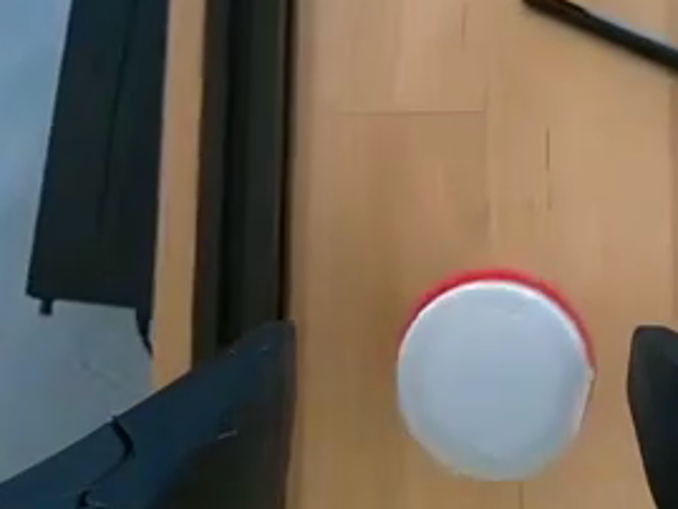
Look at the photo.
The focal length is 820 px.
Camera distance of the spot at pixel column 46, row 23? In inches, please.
46.6 inches.
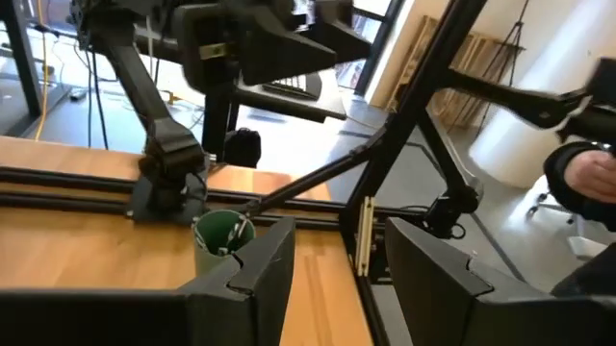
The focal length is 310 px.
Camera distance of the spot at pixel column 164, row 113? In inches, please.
19.5 inches.
